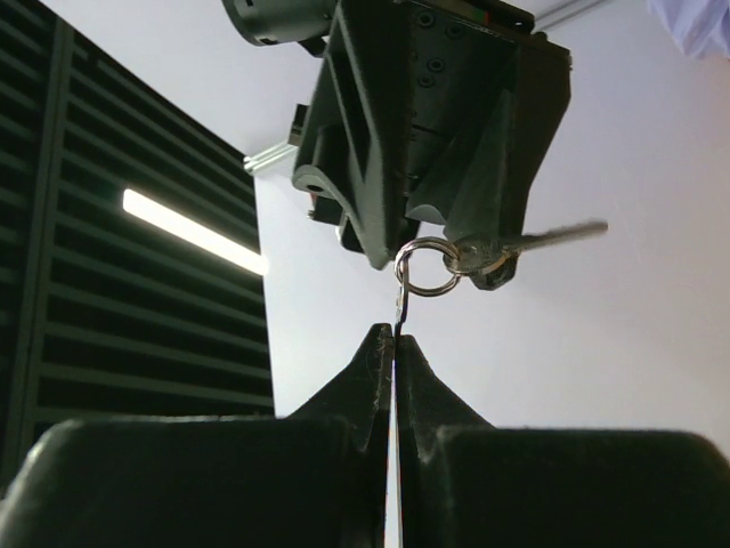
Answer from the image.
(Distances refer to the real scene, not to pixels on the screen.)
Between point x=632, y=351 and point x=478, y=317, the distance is 23.8 cm.
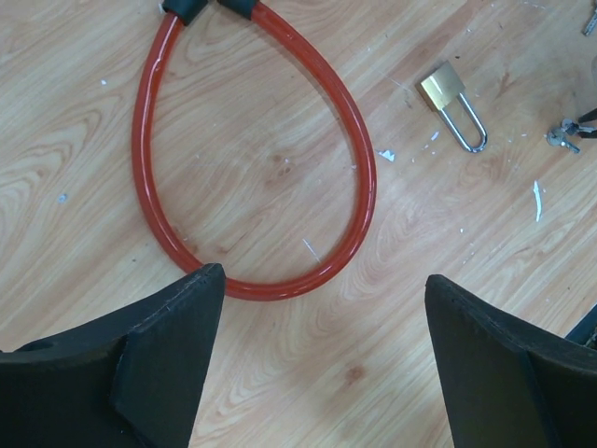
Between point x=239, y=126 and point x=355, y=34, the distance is 11.2 cm.
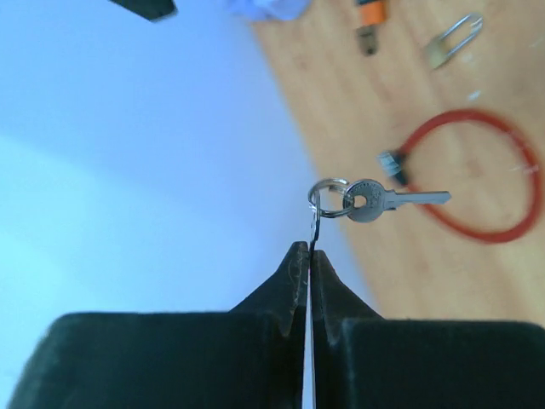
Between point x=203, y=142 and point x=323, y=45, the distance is 33.0 cm.
